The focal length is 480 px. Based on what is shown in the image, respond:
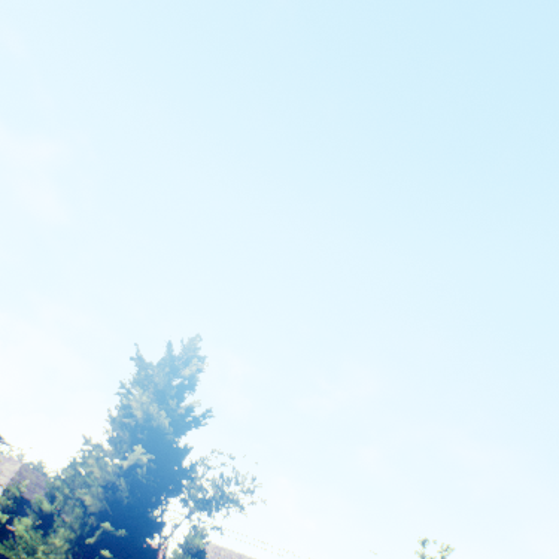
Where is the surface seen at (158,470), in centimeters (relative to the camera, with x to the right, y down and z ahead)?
(-518, 817, 1882)

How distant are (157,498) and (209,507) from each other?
45730mm

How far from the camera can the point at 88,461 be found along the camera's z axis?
60.6ft

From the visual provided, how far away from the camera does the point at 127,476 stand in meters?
18.3

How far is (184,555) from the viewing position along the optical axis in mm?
36278

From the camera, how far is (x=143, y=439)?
62.8ft

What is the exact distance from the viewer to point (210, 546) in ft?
165

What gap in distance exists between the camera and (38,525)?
4098 cm

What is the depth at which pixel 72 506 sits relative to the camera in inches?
699

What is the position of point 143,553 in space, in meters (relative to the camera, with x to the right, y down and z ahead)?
(-5.73, 11.58, 18.16)

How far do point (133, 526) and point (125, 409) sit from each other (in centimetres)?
492

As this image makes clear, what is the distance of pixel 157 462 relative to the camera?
19.0 m

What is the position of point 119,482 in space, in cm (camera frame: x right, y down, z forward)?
(-689, 876, 1876)

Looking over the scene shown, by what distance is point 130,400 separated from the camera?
1929cm
